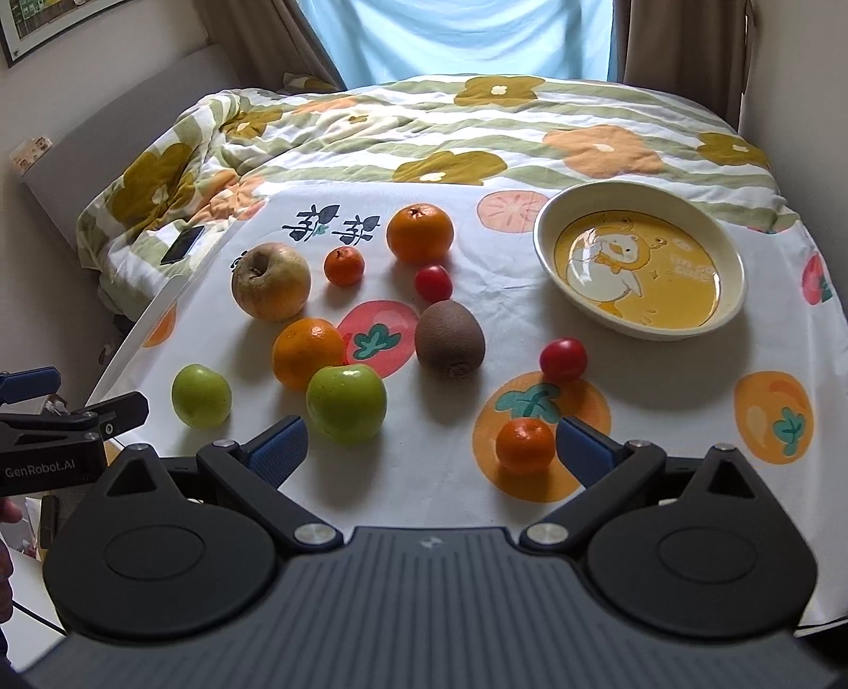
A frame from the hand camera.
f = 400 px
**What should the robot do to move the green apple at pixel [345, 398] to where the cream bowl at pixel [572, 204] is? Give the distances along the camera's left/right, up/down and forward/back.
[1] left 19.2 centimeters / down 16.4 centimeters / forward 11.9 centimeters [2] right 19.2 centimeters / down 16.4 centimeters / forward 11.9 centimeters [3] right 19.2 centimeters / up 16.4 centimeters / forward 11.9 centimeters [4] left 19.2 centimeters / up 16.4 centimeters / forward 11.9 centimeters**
3

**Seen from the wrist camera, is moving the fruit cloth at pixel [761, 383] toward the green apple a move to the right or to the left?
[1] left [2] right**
1

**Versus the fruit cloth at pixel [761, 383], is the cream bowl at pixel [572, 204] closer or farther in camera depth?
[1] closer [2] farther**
2

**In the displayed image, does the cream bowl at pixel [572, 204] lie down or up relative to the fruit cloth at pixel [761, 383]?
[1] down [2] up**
2

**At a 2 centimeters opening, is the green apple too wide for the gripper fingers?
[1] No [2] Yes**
2

